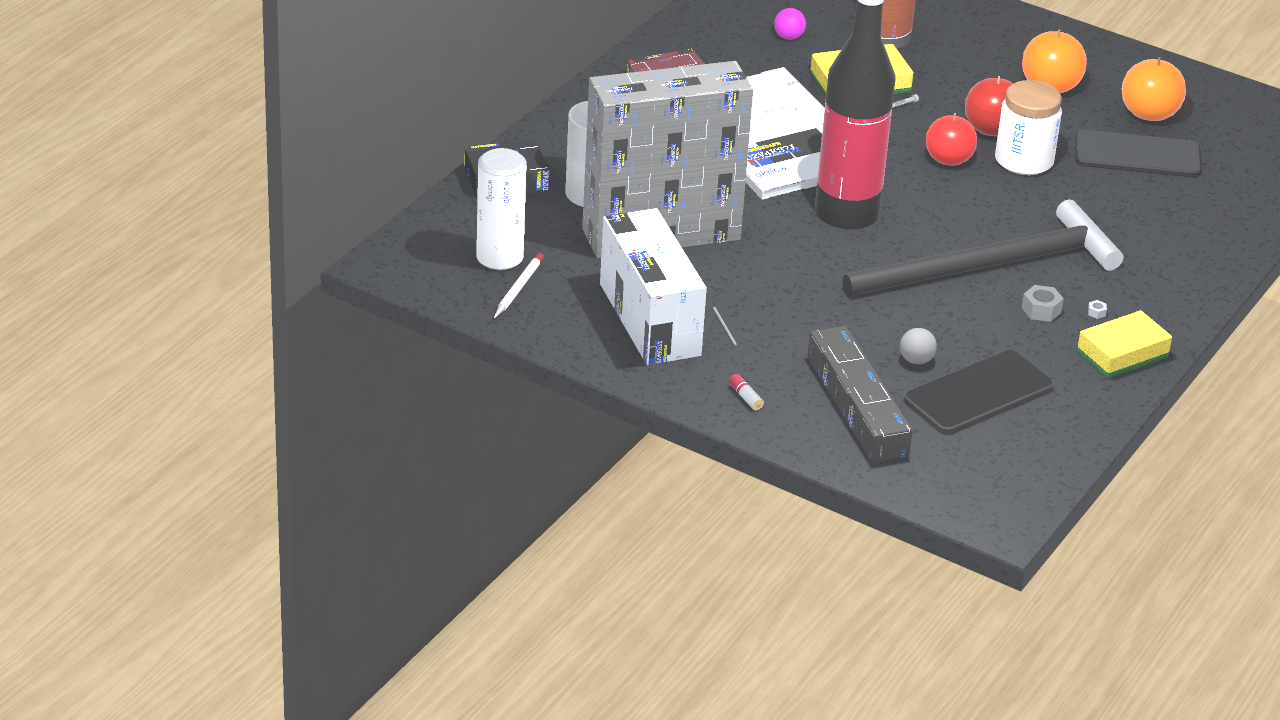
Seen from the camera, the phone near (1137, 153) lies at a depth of 3.6 m.
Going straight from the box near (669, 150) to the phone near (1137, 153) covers 0.6 m.
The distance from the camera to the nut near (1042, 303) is 3.3 m.
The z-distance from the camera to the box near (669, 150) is 3.3 m.
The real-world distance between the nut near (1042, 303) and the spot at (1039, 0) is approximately 2.3 m.
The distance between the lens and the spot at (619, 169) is 3.3 m.
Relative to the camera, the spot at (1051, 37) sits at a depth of 3.7 m.
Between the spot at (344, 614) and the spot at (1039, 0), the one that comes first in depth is the spot at (344, 614).
